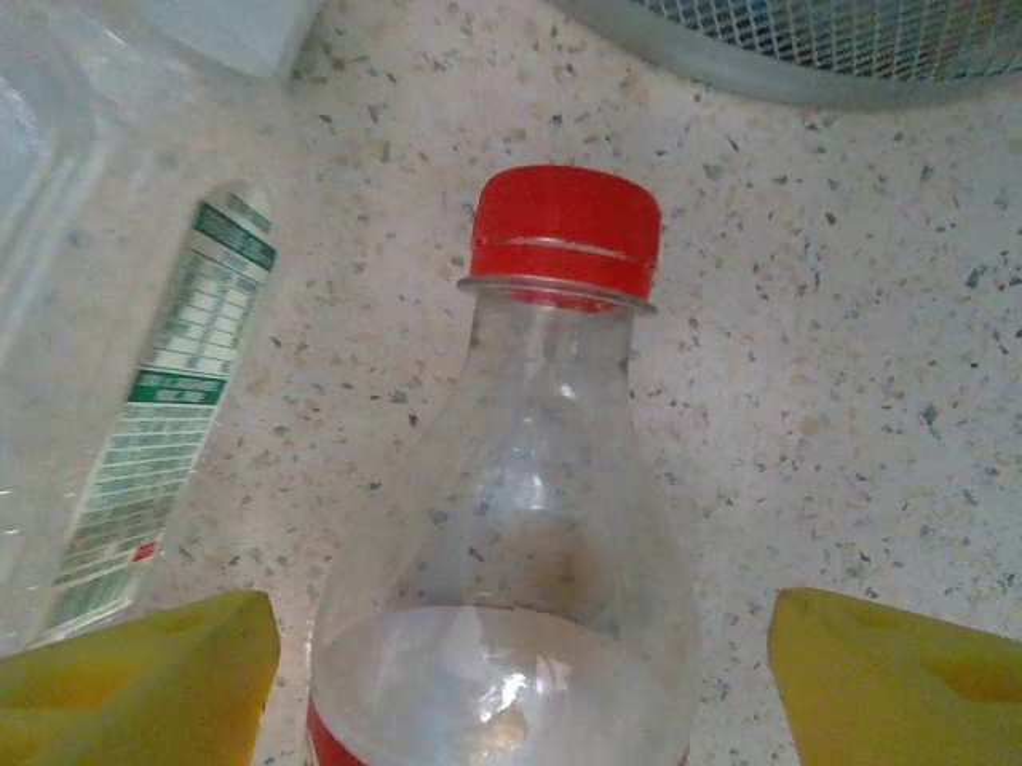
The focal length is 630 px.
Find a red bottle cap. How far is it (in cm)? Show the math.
Pixel: (551, 222)
Edges: (476, 217), (658, 240)
Size in pixels = sqrt((658 - 476)**2 + (240 - 217)**2) = 183 px
Real size ~ 3.0 cm
Depth = focal length * real size / size in pixels = 630 * 3.0 / 183 = 10.3 cm
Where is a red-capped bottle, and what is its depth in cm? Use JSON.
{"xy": [505, 623], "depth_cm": 9.6}
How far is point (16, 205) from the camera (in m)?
0.075
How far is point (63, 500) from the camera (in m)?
0.085
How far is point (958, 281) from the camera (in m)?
0.136
